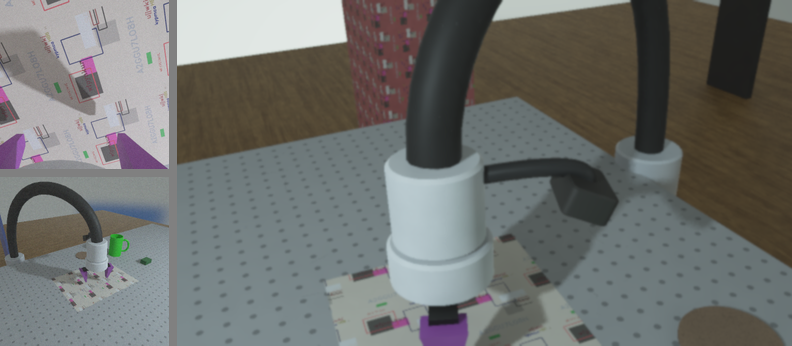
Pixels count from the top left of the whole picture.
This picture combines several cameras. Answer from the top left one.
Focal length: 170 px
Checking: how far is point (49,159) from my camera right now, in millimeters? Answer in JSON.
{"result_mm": 183}
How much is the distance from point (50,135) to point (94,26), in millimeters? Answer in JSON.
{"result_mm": 111}
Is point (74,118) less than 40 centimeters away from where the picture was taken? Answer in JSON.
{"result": true}
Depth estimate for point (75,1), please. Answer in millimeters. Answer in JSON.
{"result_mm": 126}
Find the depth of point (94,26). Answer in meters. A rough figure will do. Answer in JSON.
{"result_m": 0.13}
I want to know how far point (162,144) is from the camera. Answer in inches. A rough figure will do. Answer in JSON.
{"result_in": 7}
